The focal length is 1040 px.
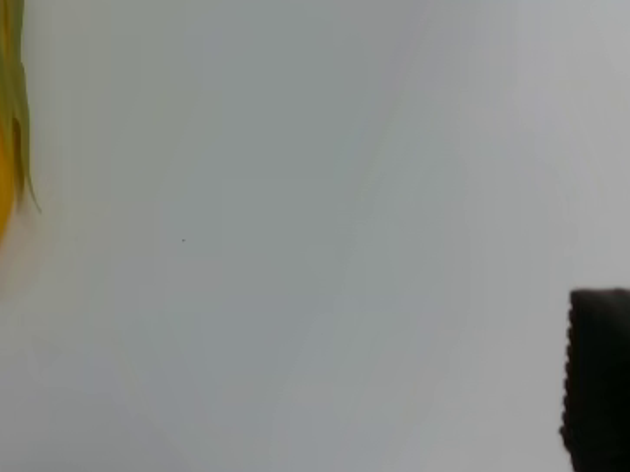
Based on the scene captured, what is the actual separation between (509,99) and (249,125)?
0.320 feet

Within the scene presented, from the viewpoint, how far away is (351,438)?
1.075 feet

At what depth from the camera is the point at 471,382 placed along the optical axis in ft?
1.103

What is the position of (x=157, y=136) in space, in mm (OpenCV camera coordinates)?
(-61, -38, 398)

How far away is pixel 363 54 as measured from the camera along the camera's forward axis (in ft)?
1.360

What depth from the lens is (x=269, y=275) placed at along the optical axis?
14.20 inches

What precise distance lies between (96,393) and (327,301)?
82mm

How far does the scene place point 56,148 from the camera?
15.65 inches

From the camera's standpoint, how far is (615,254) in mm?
360

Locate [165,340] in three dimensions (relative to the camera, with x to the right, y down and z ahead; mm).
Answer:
(-50, 35, 348)

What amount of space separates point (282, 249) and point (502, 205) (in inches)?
3.07

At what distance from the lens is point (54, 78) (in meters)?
0.418

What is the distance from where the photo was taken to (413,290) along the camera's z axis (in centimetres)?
35.5

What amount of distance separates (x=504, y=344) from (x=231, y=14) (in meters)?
0.180

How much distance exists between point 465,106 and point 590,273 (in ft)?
0.265

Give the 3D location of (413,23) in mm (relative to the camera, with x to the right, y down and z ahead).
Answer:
(40, -86, 422)

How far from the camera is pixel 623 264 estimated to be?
35.8cm

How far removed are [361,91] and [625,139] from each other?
96 millimetres
